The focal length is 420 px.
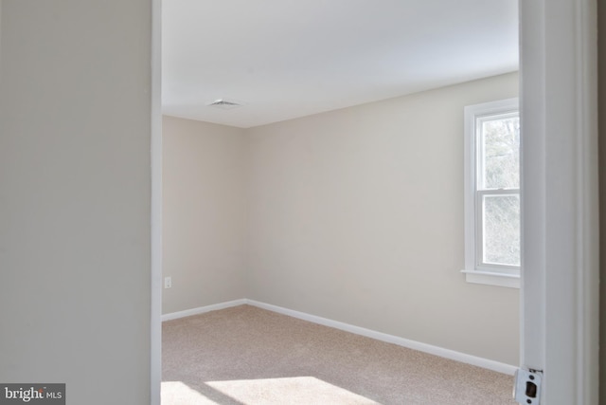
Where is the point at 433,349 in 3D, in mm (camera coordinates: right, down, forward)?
(1137, 1282, 3635)

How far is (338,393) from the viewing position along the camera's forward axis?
9.41ft

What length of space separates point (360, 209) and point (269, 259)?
1558 mm

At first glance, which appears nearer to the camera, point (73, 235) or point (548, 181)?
point (548, 181)

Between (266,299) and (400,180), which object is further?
(266,299)

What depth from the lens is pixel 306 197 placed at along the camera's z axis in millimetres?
4766

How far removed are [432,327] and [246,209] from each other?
2.83 m

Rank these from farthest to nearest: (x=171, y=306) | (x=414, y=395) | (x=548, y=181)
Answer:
(x=171, y=306)
(x=414, y=395)
(x=548, y=181)

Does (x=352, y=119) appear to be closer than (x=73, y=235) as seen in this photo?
No

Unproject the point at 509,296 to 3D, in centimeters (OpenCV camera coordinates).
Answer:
(159, 72, 320)

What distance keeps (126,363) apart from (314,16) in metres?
1.94

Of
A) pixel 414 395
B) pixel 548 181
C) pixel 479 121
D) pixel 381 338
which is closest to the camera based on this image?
pixel 548 181

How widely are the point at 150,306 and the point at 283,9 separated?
5.65 ft

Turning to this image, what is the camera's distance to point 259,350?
3719mm

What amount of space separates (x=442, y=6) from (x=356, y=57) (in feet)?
2.68

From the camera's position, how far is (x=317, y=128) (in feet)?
15.2

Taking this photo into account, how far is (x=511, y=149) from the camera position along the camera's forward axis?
129 inches

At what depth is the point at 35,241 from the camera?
826mm

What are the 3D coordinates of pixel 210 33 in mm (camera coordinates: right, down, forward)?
(-544, -994, 2453)

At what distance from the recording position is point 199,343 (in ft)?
12.8

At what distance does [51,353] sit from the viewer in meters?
0.85

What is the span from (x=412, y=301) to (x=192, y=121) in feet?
10.4

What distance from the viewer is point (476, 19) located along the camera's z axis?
2.26 m
